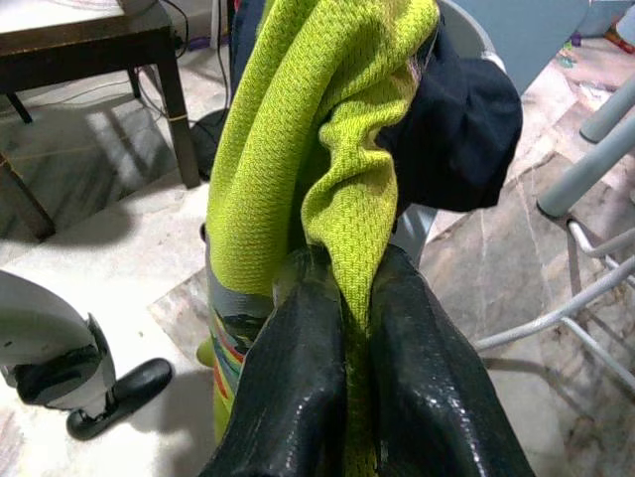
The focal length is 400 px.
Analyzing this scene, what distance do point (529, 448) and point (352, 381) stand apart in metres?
0.950

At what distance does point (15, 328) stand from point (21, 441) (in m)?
0.492

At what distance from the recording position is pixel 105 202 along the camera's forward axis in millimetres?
983

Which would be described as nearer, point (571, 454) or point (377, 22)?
point (377, 22)

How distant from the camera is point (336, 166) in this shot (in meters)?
0.080

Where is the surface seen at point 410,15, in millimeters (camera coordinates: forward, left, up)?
(80, -19, 44)

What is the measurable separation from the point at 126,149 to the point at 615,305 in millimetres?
1320

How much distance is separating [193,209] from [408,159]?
2.349 ft

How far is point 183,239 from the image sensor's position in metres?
0.951

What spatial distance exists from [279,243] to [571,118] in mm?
1597

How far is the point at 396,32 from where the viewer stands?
79 mm

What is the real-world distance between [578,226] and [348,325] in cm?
122.6

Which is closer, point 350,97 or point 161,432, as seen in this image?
point 350,97

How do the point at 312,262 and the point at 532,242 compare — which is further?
the point at 532,242

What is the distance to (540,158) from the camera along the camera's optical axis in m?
1.251

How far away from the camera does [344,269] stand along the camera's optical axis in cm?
7.5

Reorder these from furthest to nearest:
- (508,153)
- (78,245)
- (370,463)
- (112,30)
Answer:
(78,245), (112,30), (508,153), (370,463)

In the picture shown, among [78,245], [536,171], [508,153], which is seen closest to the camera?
[508,153]

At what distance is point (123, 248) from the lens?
3.027 ft

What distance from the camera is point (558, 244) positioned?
107.7 cm

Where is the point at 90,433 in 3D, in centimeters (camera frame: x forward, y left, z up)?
(69.6, 39.3, -34.6)

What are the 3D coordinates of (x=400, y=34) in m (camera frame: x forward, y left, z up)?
(0.079, -0.017, 0.040)

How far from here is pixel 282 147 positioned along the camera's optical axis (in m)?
0.084
